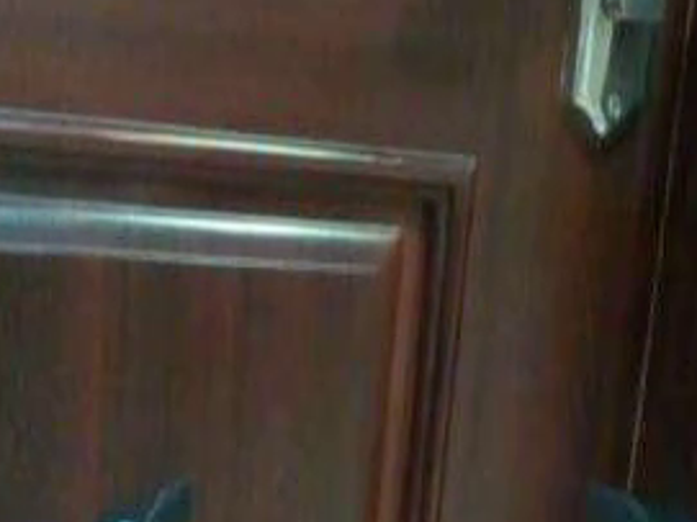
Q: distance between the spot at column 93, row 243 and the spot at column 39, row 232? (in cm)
2.3
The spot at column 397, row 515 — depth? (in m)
0.447
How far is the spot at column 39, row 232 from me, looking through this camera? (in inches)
14.5
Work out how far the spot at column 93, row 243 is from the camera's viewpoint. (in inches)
14.8
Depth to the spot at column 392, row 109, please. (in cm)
40.4
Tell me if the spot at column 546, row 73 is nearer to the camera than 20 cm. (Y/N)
N.
